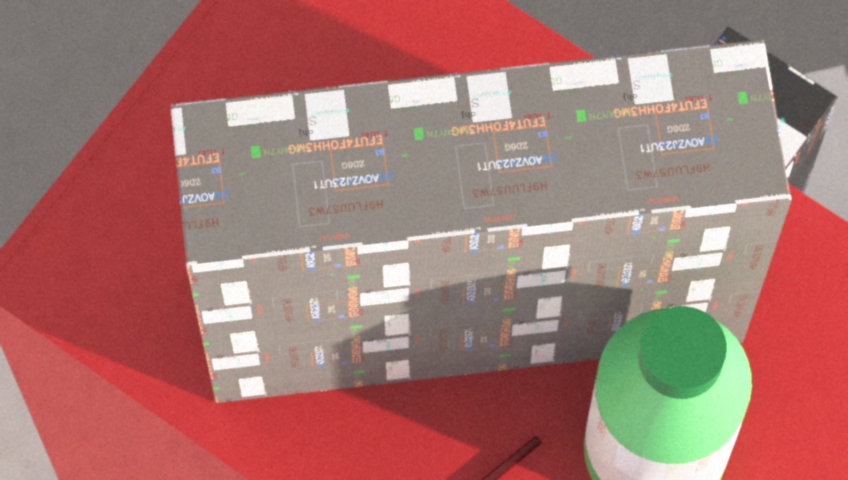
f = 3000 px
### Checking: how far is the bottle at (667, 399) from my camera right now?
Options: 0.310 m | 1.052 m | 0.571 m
1.052 m

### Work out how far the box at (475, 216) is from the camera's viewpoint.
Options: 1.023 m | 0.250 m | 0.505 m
1.023 m

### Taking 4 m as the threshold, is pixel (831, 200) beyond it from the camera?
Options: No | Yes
No

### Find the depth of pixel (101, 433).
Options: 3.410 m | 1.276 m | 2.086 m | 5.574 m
1.276 m

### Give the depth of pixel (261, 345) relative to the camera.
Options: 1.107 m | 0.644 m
1.107 m

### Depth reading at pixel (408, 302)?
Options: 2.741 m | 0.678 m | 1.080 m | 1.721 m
1.080 m

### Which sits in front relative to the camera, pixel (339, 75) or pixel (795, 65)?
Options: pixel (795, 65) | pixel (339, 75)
pixel (339, 75)

